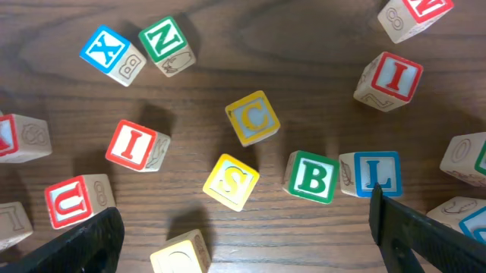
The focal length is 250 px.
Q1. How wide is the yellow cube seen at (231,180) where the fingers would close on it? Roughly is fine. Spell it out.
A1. three centimetres

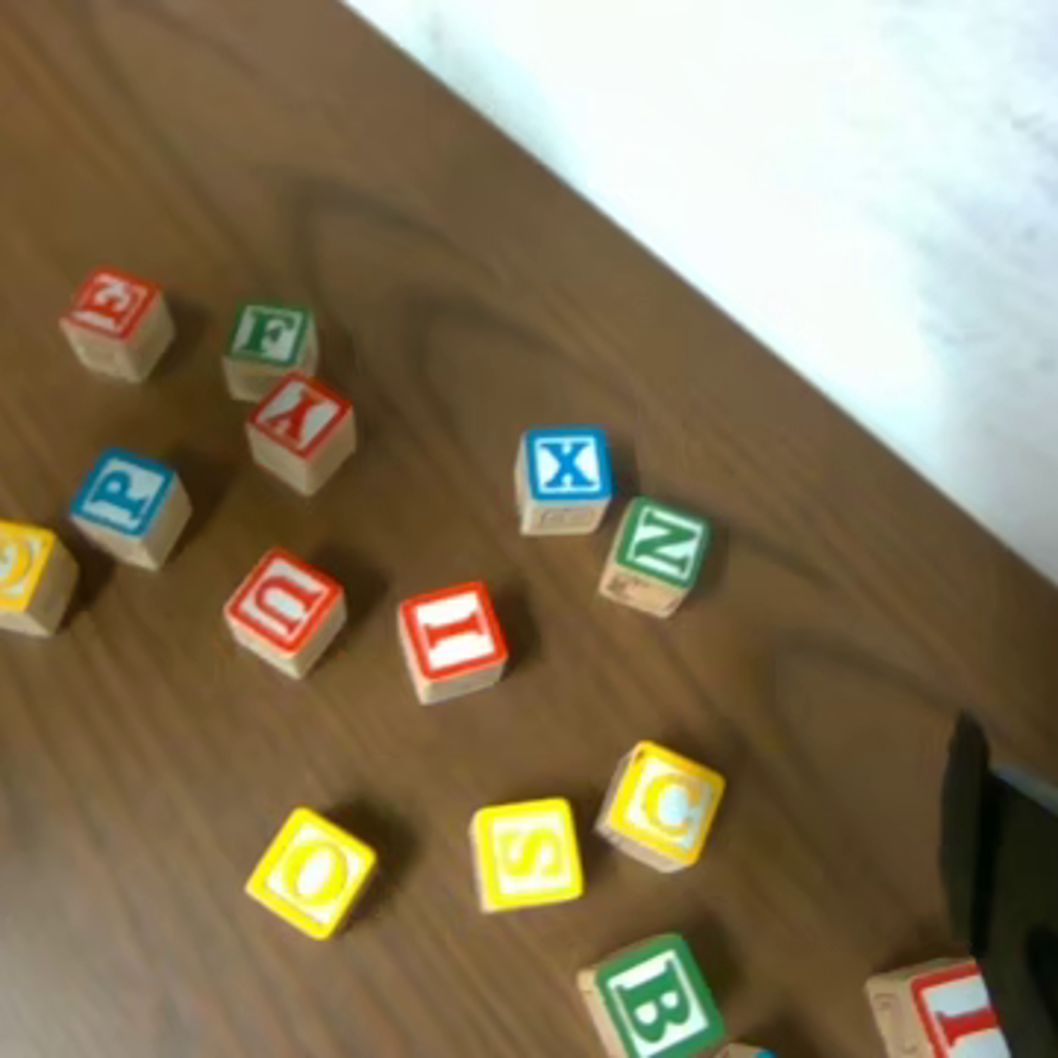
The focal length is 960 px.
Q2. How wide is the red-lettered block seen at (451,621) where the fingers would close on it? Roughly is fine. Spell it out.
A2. three centimetres

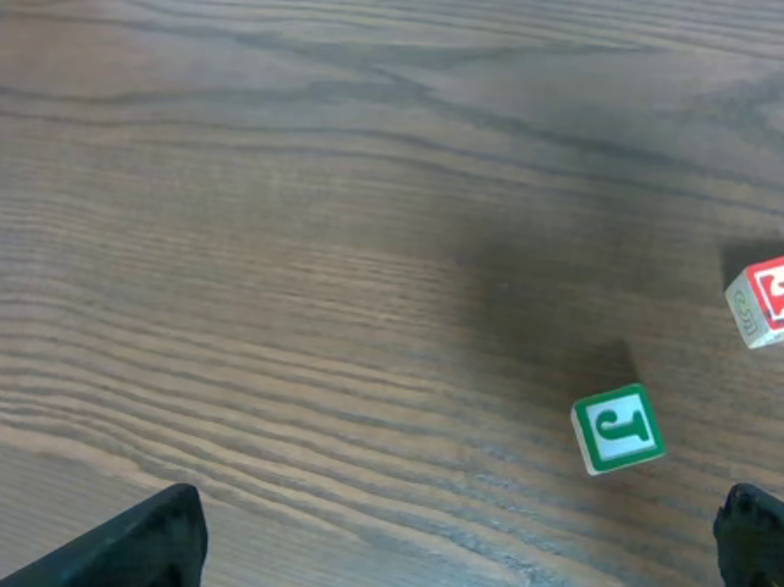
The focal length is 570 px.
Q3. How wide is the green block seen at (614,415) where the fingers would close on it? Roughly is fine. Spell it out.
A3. three centimetres

